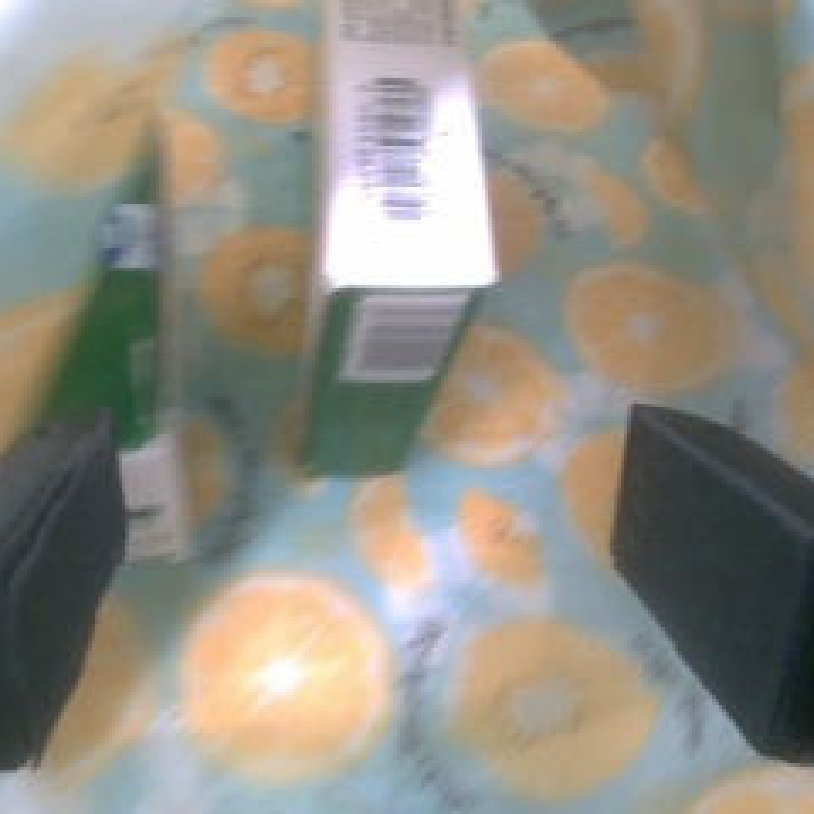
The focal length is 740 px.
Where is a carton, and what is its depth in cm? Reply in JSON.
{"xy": [401, 239], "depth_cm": 12.9}
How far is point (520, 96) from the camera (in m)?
0.27
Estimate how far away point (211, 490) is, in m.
0.20
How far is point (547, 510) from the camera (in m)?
0.20
